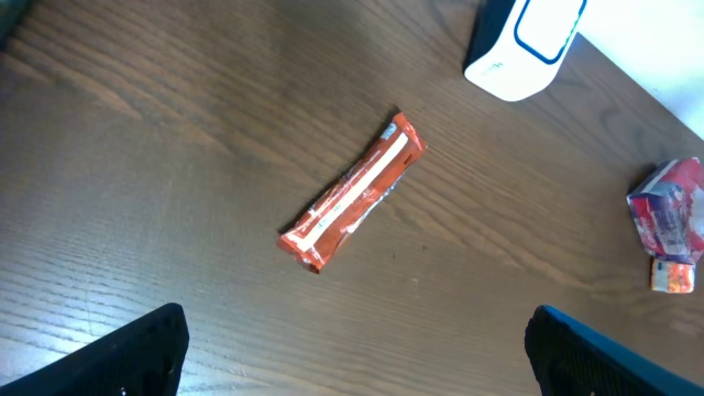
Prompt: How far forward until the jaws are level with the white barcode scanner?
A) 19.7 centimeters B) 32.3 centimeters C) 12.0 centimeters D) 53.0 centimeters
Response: B

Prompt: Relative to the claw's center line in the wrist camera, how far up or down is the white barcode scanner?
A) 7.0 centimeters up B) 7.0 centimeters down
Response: A

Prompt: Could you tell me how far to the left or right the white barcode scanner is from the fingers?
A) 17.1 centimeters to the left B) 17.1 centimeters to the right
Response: B

